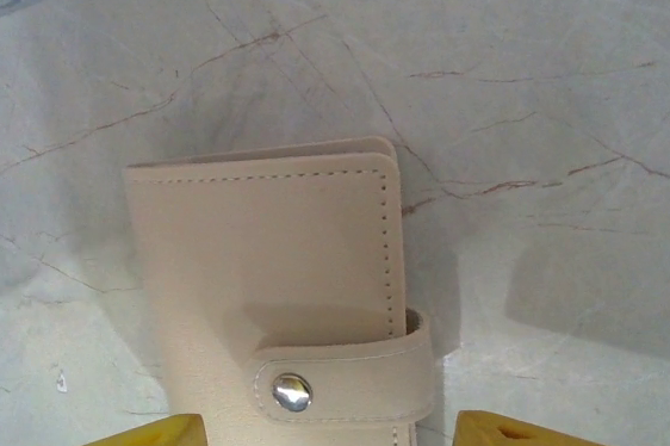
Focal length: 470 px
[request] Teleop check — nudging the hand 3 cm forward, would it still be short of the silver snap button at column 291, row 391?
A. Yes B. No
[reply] B
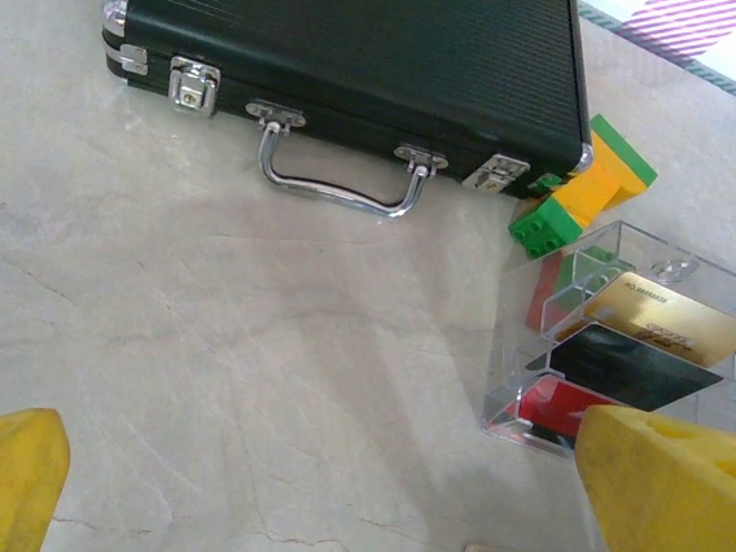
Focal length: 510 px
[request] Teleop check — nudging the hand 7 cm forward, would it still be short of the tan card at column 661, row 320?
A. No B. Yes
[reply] B
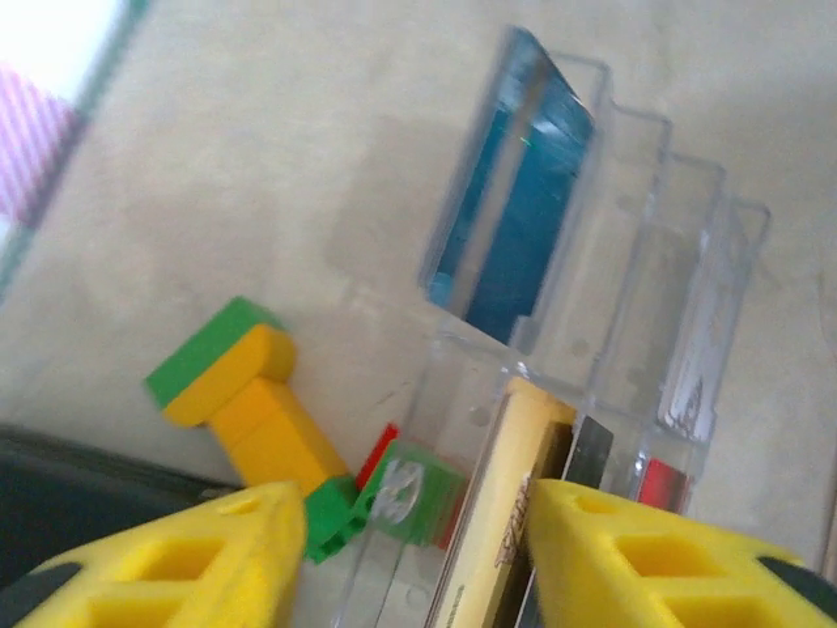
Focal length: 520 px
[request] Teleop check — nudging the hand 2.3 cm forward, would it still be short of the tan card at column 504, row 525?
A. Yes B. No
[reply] A
